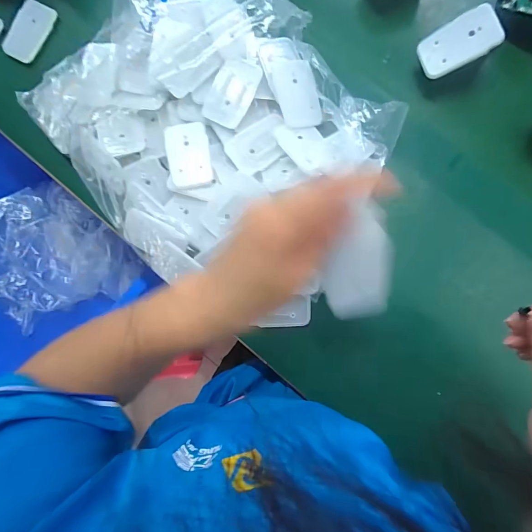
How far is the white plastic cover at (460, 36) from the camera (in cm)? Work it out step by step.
Edges: (419, 62), (499, 21)
Physical span ≈ 8.7 cm
Span in the image = √((499 − 419)² + (62 − 21)²) = 90 px
Focal length ≈ 320 px
Distance = focal length × physical span ÷ span in the image = 320 × 8.7 ÷ 90 = 30.9 cm
